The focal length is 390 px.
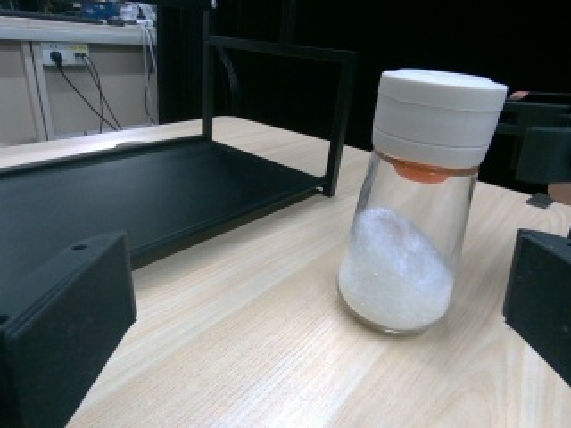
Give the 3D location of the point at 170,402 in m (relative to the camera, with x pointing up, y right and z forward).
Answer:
(-0.078, -0.048, 0.160)

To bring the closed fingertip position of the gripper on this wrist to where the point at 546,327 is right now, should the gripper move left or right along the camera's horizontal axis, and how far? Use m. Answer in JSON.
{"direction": "right", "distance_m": 0.045}

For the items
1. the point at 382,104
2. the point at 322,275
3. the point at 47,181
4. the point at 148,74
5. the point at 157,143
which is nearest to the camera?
the point at 382,104

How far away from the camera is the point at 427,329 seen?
20.9 cm

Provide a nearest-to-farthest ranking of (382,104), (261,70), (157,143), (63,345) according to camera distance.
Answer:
(63,345) < (382,104) < (157,143) < (261,70)

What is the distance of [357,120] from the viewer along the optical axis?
1.134 m

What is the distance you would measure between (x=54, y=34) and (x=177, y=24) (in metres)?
0.518

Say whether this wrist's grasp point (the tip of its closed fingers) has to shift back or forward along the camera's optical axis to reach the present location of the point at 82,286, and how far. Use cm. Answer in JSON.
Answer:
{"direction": "back", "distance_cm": 4.1}

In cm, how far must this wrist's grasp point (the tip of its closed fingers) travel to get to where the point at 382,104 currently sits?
9.2

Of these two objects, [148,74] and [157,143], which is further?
[148,74]

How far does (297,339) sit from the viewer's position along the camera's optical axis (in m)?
0.200

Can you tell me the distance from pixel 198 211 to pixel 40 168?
177 mm

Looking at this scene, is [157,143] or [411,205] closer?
[411,205]

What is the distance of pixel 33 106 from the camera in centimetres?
146.3

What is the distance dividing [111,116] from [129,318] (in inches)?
71.82

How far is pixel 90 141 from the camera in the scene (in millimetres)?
508

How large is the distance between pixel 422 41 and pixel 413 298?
952mm

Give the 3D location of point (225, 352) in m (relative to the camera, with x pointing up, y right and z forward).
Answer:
(-0.067, -0.029, 0.188)

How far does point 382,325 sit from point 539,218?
0.273 meters

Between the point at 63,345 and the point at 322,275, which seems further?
the point at 322,275

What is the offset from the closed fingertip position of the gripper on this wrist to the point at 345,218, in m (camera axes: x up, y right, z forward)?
(0.004, 0.043, 0.231)

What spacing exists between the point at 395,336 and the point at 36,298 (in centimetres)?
18.4

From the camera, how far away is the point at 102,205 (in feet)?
1.025

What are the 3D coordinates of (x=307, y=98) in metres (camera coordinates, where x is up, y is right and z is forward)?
(0.362, 0.071, 1.220)

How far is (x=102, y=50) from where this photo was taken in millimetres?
1583

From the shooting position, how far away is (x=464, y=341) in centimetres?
20.8

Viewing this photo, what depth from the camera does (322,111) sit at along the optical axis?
1.201 m
